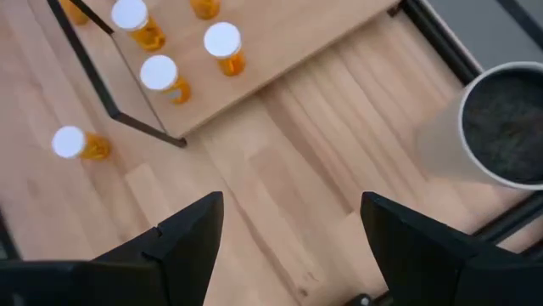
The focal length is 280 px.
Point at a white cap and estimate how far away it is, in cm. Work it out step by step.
Location: (223, 36)
Edges: (204, 39), (240, 39)
Size in the image = 240 - 204 = 36 px
True size ~ 4.5 cm
Distance from the camera = focal length * true size / size in the image = 280 * 4.5 / 36 = 35.0 cm
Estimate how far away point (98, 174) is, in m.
0.438
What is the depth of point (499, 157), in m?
0.294
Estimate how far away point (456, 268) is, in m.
0.060
